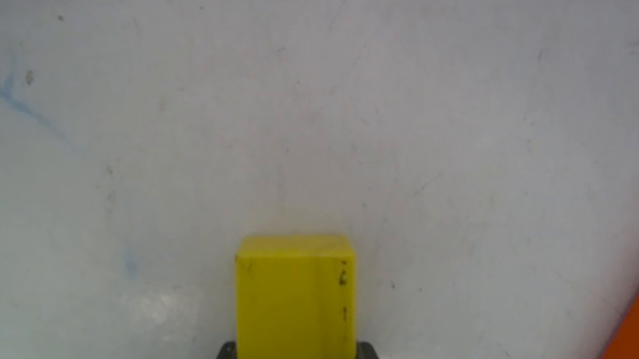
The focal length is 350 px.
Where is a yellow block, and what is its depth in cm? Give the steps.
Position in the image: (297, 340)
Edges: (237, 353), (355, 353)
Size in the image = 355 − 237 = 118 px
Actual size ≈ 2.7 cm
Distance = focal length × actual size / size in the image = 350 × 2.7 / 118 = 8.0 cm
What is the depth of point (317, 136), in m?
0.089
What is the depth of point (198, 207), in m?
0.091
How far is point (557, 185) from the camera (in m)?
0.091
